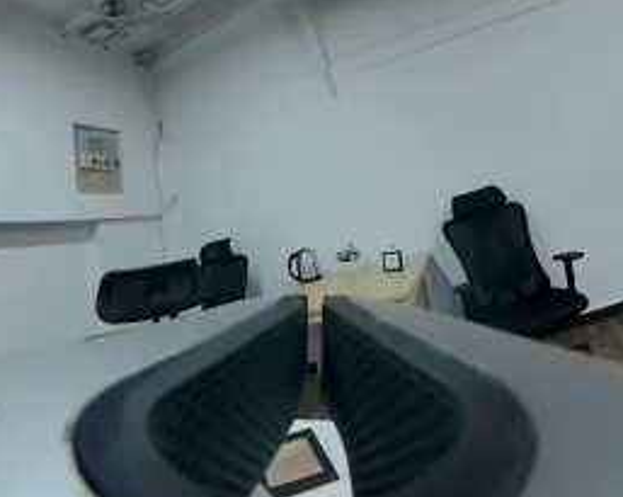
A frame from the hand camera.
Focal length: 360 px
Is point (374,107) more than 5 meters from where the picture was taken?
Answer: no
Depth estimate for point (100,6), please. Measure in meters.
Answer: Its depth is about 1.94 meters.
How much extra distance from the camera does point (374,105) have compared with point (495,250), in meters?
Answer: Approximately 0.39 meters.
How far into the scene is point (316,52), counting from the camera, in meters?
Answer: Estimated at 2.55 meters.
